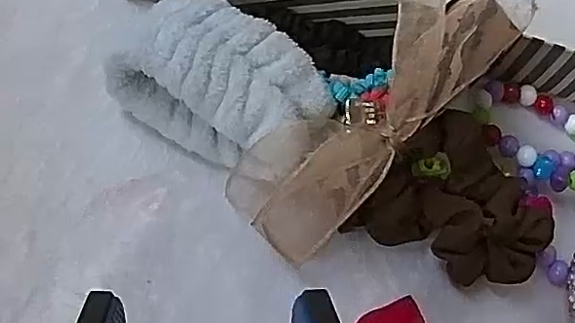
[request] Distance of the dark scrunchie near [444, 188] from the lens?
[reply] 21.2 cm
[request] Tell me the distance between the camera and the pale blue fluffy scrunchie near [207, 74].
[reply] 20.7 cm
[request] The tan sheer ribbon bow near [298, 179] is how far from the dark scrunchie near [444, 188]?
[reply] 6.0 cm
